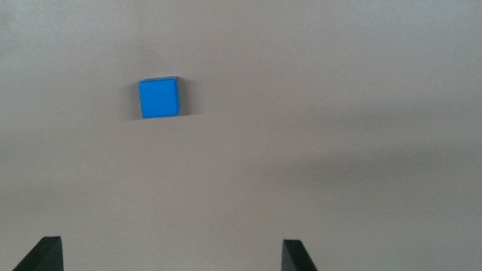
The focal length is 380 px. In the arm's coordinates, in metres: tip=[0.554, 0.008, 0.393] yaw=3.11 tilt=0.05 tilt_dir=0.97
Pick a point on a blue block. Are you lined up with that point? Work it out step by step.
Blue block: pixel (158, 95)
Spot straight below the gripper: (198, 111)
Gap right in the picture ≈ -0.050 m
Gap up in the picture ≈ 0.029 m
Picture right, in the arm's axes = (cos(yaw), sin(yaw)) = (cos(3.11), sin(3.11)) = (-1.000, 0.032)
Picture up, in the arm's axes = (-sin(yaw), cos(yaw)) = (-0.032, -1.000)
Move = gap right × picture right + gap up × picture up = -0.050 × (-1.000, 0.032) + 0.029 × (-0.032, -1.000) = (0.049, -0.031) m
Goal = tip + move = (0.554, 0.008) + (0.049, -0.031) = (0.603, -0.023) m
Length of the move = √(0.049² + (-0.031)²) = 0.058 m
Lined up (within 0.02 m)? 0.058 ≥ 0.02, so no
